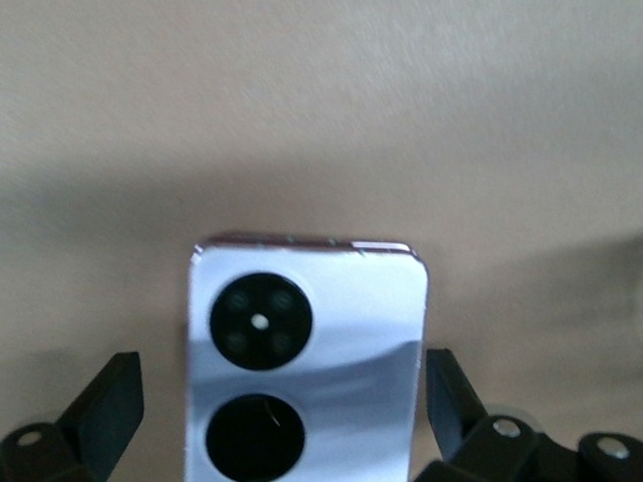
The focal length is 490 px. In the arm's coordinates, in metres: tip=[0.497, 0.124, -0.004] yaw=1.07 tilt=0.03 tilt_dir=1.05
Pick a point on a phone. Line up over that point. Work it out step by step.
Phone: pixel (306, 326)
Where the gripper would land: (284, 360)
Offset right in the image ≈ 0.008 m
Offset up in the image ≈ 0.019 m
Image right, in the arm's axes = (cos(yaw), sin(yaw)) = (cos(1.07), sin(1.07)) = (0.480, 0.877)
Image up, in the arm's axes = (-sin(yaw), cos(yaw)) = (-0.877, 0.480)
Move = offset right · image right + offset up · image up = 0.008 · (0.480, 0.877) + 0.019 · (-0.877, 0.480) = (-0.013, 0.016) m
New position = tip + move = (0.497, 0.124) + (-0.013, 0.016) = (0.484, 0.140) m
Length of the move = √((-0.013)² + 0.016²) = 0.021 m
Lined up before the move (within 0.02 m)? 0.021 ≥ 0.02, so no
